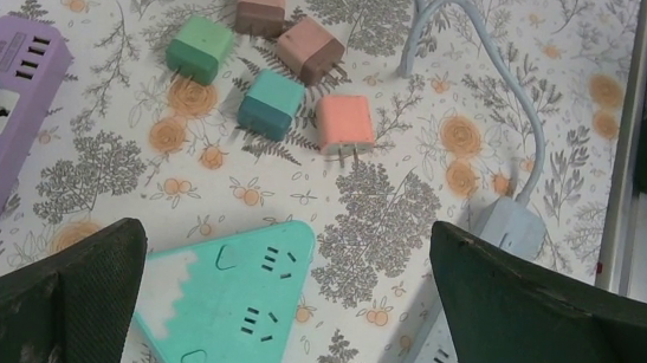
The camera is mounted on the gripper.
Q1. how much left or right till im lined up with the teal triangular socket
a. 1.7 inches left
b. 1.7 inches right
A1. a

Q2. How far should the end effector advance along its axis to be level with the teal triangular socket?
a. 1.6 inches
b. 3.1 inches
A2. a

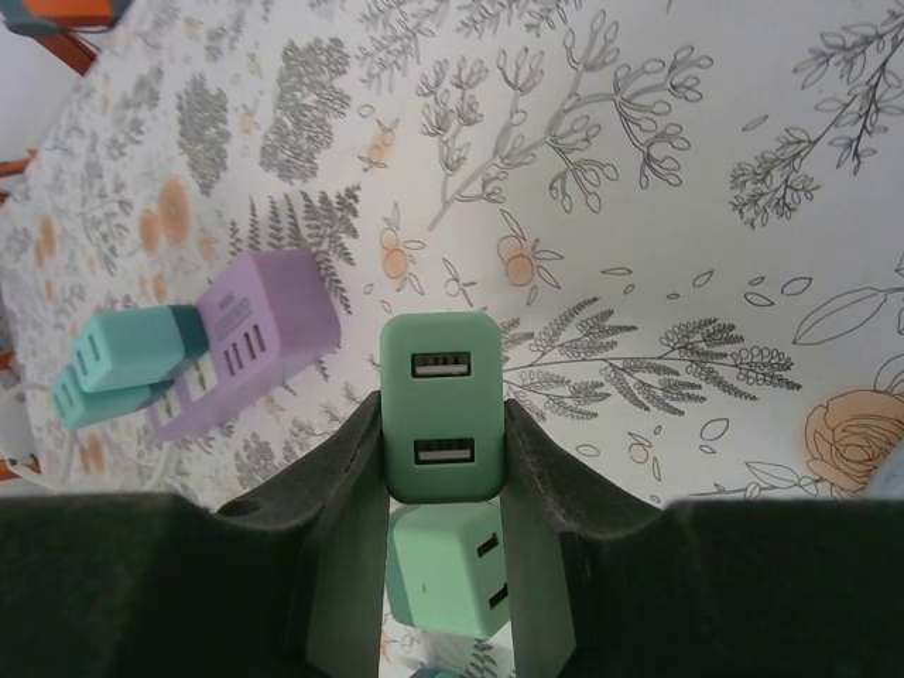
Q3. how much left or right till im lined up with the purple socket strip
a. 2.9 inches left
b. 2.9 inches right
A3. a

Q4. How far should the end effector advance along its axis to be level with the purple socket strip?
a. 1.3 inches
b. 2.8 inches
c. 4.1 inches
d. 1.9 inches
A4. b

